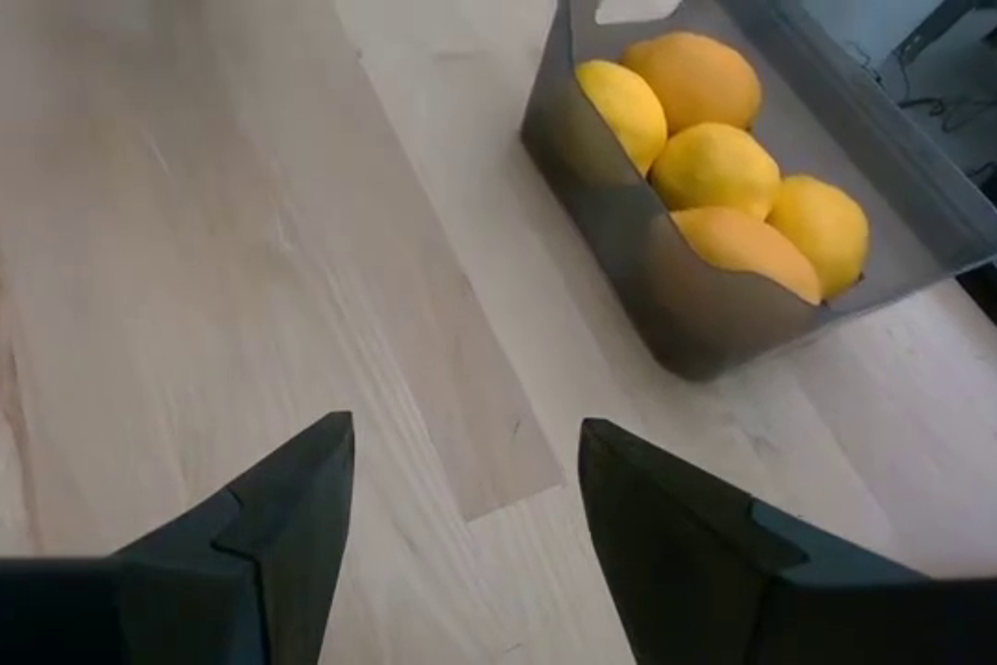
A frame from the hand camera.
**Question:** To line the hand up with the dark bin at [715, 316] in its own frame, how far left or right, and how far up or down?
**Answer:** Right: 11.1 cm / down: 2.2 cm.

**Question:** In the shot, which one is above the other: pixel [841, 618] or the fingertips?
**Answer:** The fingertips.

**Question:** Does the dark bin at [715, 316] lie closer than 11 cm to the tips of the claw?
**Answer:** No.

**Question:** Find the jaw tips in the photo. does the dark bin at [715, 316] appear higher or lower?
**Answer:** Higher.

